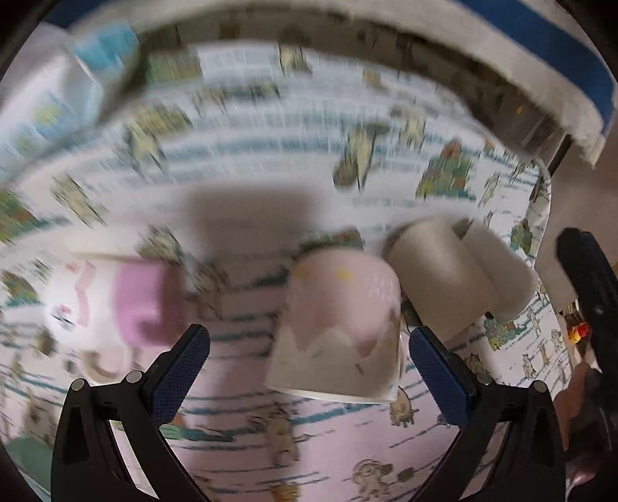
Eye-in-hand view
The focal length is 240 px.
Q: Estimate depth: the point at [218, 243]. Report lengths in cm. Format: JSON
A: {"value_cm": 18.1}
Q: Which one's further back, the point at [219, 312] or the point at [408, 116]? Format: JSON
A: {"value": "point at [219, 312]"}
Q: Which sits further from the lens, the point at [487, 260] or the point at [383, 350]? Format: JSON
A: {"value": "point at [487, 260]"}
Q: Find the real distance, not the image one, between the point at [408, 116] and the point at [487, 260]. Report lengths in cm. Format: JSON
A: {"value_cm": 17.0}
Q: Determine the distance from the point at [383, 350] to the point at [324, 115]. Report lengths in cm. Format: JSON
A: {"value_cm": 13.4}
